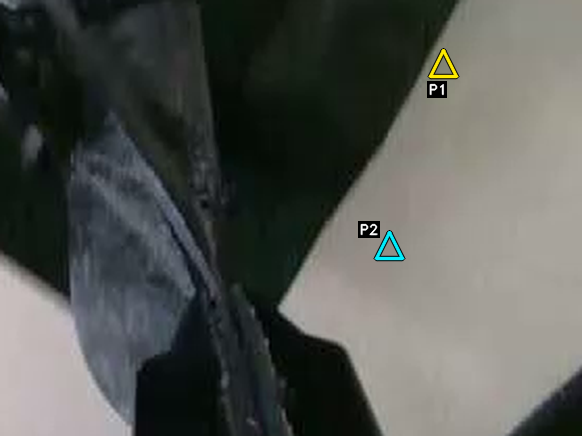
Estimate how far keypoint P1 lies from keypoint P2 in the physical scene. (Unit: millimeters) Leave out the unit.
97

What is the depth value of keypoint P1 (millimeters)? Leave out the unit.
414

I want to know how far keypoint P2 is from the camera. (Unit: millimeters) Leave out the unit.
468

